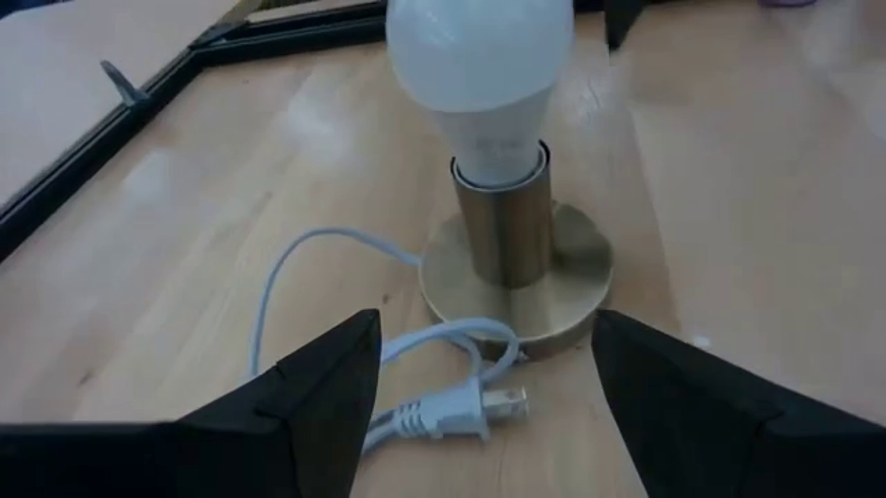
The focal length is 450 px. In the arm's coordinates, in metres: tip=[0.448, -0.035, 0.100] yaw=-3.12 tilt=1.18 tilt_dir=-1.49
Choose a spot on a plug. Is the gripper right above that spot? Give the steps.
Plug: at (464, 407)
Spot straight below the gripper: (511, 475)
Offset right in the picture ≈ -0.016 m
Offset up in the picture ≈ 0.021 m
Picture right, in the arm's axes = (cos(yaw), sin(yaw)) = (cos(-3.12), sin(-3.12)) = (-1.000, -0.022)
Picture up, in the arm's axes = (-sin(yaw), cos(yaw)) = (0.022, -1.000)
Move = offset right × picture right + offset up × picture up = -0.016 × (-1.000, -0.022) + 0.021 × (0.022, -1.000) = (0.016, -0.021) m
Target = tip + move = (0.448, -0.035) + (0.016, -0.021) = (0.464, -0.056) m
Distance to move = √(0.016² + (-0.021)²) = 0.026 m
Lined up (within 0.02 m)? 0.026 ≥ 0.02, so no
